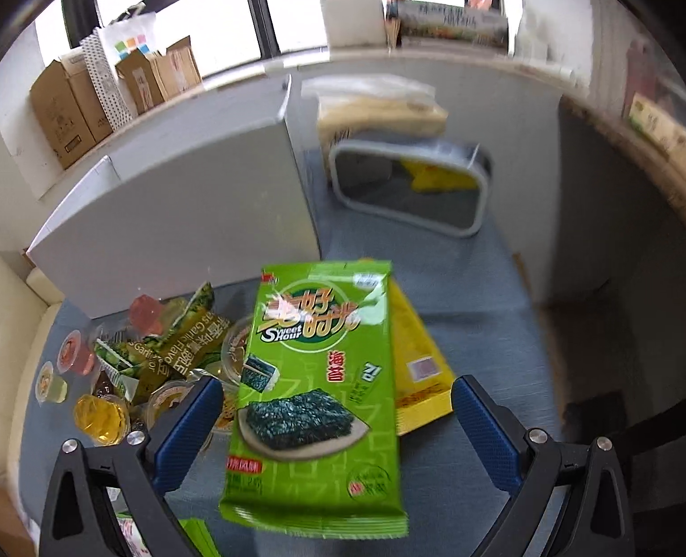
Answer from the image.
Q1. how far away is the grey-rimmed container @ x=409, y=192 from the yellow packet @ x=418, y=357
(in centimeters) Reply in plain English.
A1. Between the yellow packet @ x=418, y=357 and the grey-rimmed container @ x=409, y=192, the distance is 17.7cm.

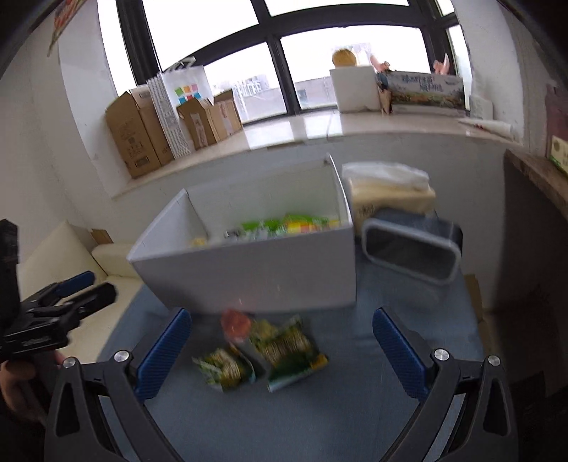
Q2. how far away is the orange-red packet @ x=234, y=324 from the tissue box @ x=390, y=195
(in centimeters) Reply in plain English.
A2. Between the tissue box @ x=390, y=195 and the orange-red packet @ x=234, y=324, the distance is 26.7cm.

